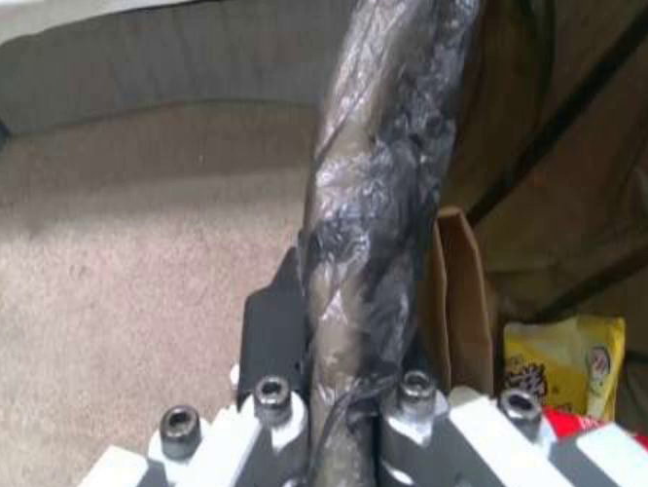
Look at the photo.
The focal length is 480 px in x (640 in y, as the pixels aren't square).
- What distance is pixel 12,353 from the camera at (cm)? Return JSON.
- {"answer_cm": 59.2}
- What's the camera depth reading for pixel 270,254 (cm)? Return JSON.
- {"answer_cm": 63.4}
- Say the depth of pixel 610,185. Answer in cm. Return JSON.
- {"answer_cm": 23.6}
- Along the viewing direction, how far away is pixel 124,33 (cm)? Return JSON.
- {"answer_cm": 67.9}
